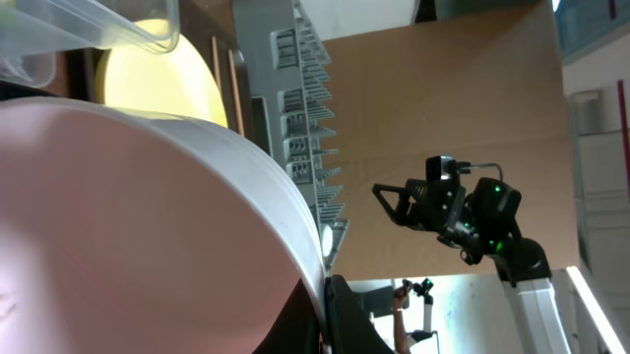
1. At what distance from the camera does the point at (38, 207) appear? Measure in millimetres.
Roughly 110 mm
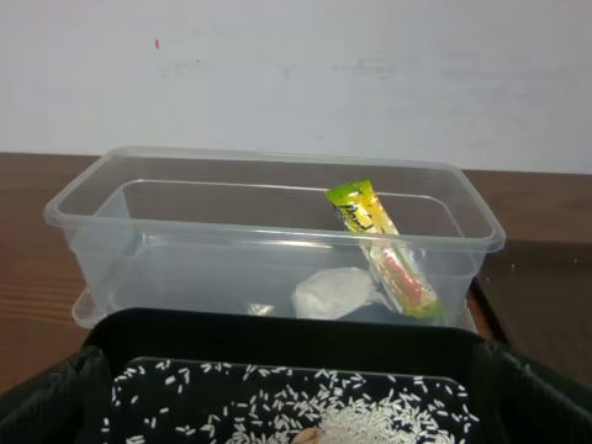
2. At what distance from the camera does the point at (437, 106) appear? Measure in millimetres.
Roughly 566 mm
